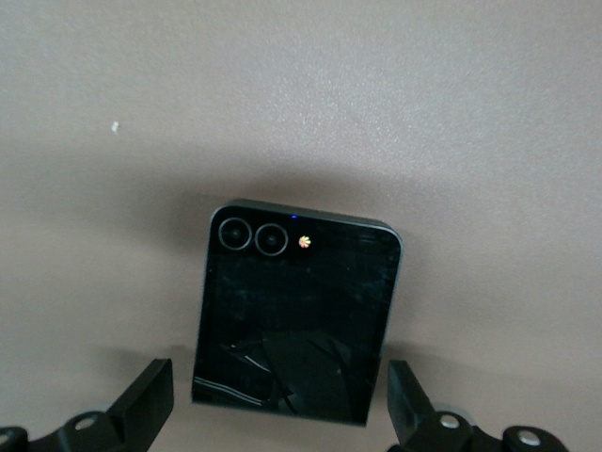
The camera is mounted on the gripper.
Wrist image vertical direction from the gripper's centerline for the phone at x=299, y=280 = up
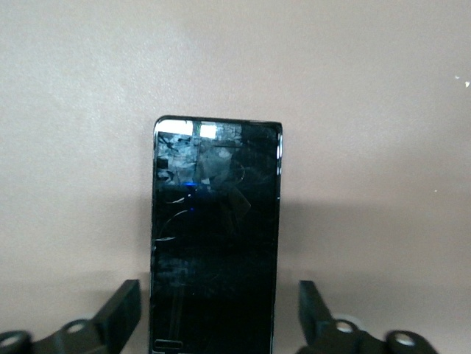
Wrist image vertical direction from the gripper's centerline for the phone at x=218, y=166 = up
